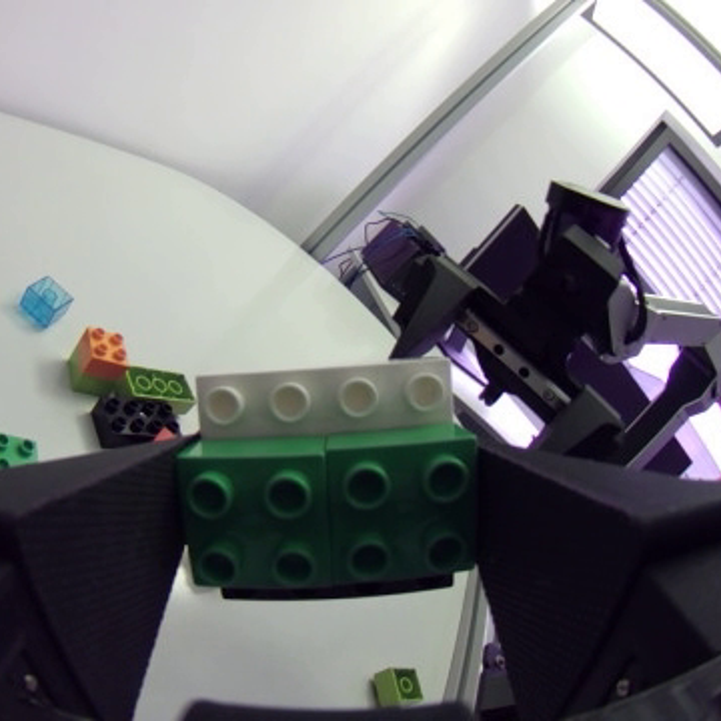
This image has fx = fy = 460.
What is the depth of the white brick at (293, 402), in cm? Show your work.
Actual size ~ 6.4 cm
Endpoints: (200, 410), (450, 391)
Apparent size = sqrt((450 - 200)**2 + (410 - 391)**2) = 251 px
Distance = focal length * actual size / apparent size = 460 * 6.4 / 251 = 11.7 cm
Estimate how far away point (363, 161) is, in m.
1.420
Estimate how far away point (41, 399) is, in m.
0.264
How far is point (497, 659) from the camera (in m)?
0.317
